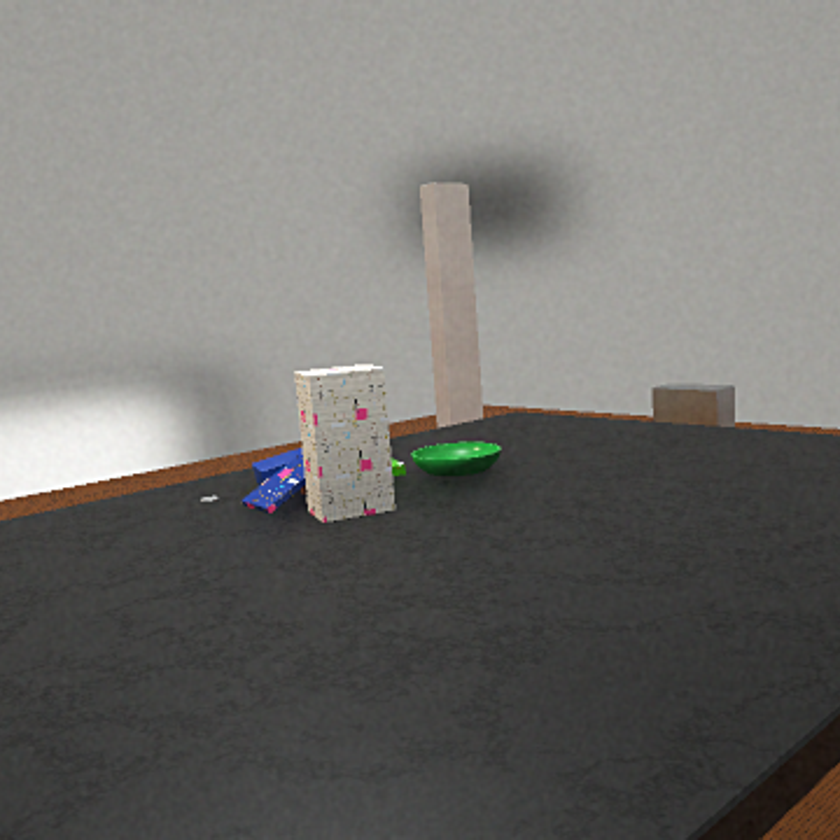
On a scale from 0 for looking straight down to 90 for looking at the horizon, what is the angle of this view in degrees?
82°
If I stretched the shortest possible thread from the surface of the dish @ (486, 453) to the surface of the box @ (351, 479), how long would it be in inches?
4 in
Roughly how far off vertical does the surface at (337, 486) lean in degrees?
0°
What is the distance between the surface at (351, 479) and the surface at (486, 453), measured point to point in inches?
11 in
